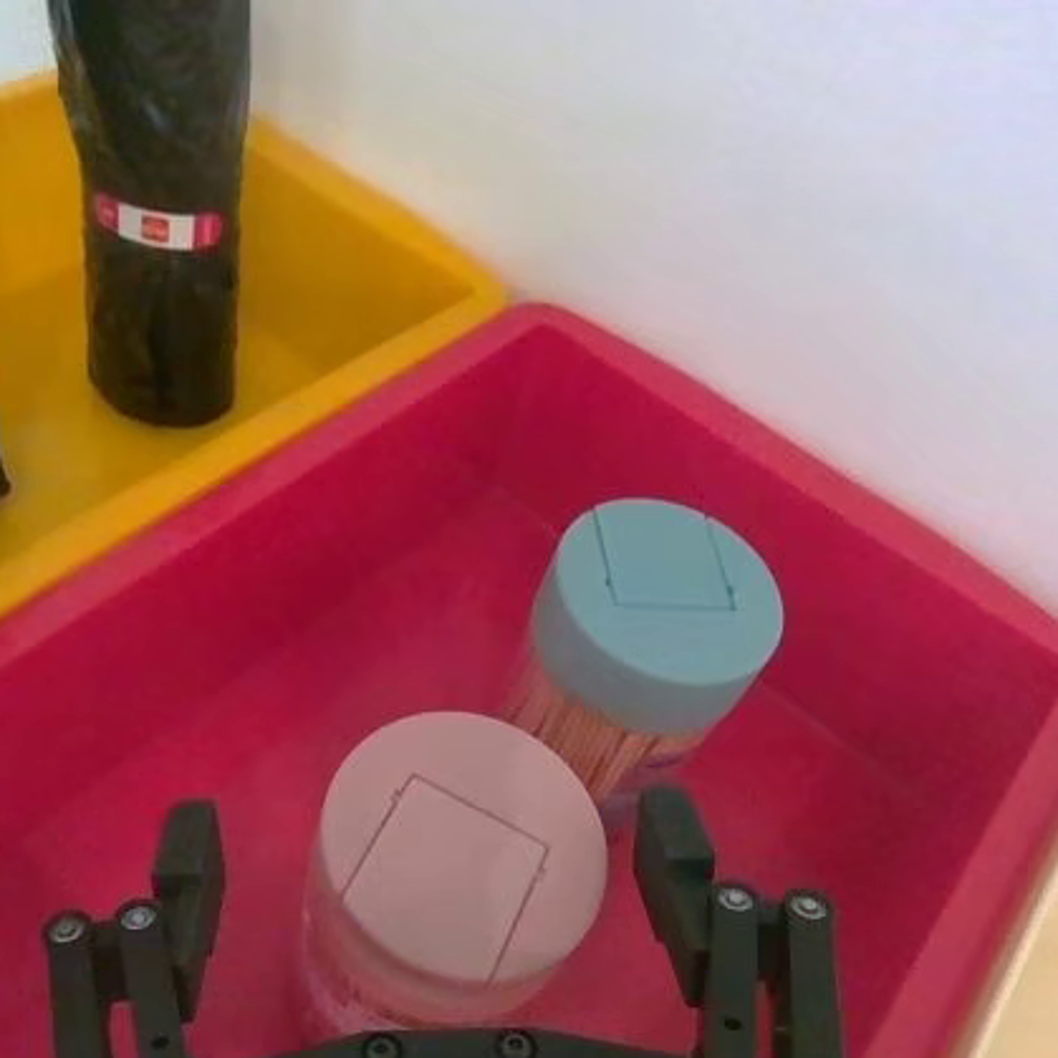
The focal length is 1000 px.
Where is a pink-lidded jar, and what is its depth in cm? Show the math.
Position in the image: (450, 862)
Edges: (316, 867), (607, 867)
Size in pixels = 607 - 316 = 291 px
Actual size ~ 4.8 cm
Distance = focal length * actual size / size in pixels = 1000 * 4.8 / 291 = 16.5 cm
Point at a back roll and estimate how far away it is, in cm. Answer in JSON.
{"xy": [157, 225], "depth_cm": 26.4}
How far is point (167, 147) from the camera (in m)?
0.25
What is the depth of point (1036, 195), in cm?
21.0
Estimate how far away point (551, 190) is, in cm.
27.8
